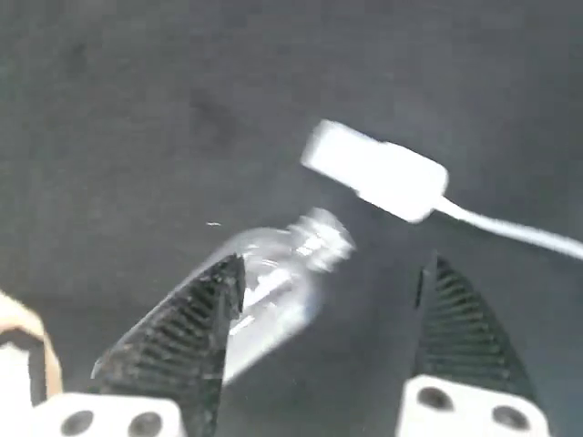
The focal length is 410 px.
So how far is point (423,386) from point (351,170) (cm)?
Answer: 9.1
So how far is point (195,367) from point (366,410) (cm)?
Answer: 15.4
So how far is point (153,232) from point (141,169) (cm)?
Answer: 2.6
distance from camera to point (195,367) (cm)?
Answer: 8.9
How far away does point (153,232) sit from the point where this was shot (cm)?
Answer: 16.1
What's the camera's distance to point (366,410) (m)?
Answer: 0.213
